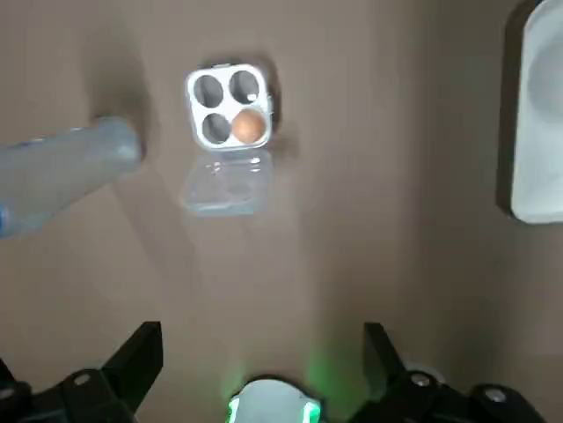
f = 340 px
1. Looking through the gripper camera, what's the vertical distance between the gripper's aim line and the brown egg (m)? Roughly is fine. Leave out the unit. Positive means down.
-0.13
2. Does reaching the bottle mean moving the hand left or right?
left
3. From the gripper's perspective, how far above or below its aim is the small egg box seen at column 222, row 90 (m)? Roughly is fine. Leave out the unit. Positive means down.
-0.17
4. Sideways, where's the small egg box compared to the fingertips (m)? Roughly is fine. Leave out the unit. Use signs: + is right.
-0.07
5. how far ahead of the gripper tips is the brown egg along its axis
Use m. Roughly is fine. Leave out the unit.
0.28
